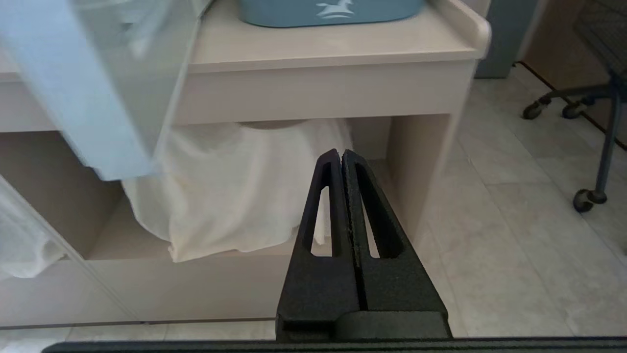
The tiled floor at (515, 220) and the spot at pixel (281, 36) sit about 125 cm from each other.
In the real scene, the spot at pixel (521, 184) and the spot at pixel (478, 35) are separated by 126 cm, point to point.
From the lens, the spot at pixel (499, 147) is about 161 cm away.
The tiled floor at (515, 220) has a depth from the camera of 131 cm.
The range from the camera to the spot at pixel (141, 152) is 23 cm.
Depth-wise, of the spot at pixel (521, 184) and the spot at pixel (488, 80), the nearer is the spot at pixel (521, 184).
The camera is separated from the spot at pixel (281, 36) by 50 cm.
